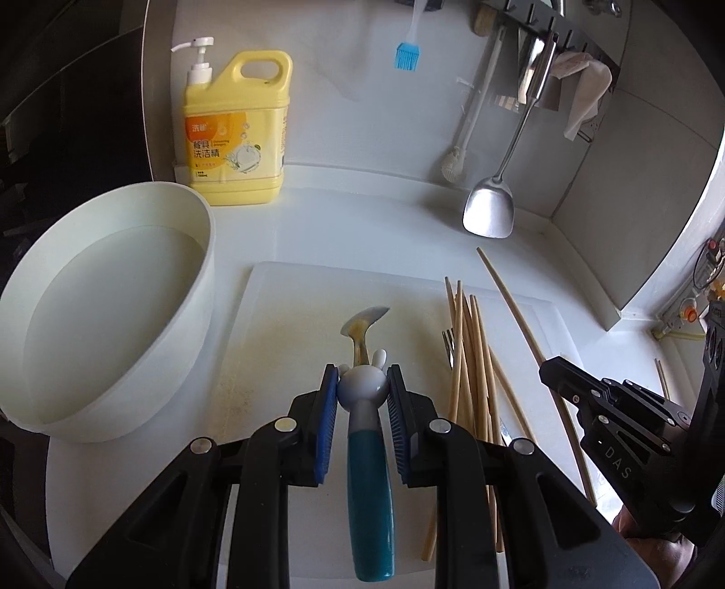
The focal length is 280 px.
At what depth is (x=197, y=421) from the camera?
0.166 meters

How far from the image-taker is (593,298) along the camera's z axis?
375 mm

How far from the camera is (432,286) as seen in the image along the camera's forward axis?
295mm

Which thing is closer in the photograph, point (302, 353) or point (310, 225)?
point (302, 353)

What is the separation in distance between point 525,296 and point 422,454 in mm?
324

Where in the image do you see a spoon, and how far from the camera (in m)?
(368, 489), 0.077 m

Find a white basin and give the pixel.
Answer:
[113,308]

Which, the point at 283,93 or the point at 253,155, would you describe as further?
the point at 253,155

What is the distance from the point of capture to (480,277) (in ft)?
1.115

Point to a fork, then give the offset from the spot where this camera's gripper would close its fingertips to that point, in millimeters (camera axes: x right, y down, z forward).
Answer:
(448, 344), offset (74, 1, 100)

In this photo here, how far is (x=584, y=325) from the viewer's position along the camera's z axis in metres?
0.333

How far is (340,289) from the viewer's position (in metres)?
0.267

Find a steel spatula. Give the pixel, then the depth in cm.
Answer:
(489, 208), 37.9 cm

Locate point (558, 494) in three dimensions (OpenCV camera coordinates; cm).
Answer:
(5.1, 4.9, 4.5)

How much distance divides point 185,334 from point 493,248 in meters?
0.422

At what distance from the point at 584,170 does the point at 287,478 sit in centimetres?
65.1

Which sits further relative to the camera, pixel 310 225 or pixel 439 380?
pixel 310 225

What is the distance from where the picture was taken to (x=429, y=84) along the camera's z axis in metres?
0.304

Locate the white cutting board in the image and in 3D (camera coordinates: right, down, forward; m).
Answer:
[281, 326], at (-0.069, 0.020, 0.227)

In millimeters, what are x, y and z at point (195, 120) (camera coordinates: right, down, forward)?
(-202, -220, 236)

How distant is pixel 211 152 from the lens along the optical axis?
0.274 m

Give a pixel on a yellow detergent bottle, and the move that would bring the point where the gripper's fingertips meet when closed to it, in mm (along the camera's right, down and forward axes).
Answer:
[235, 131], offset (-153, -242, 133)
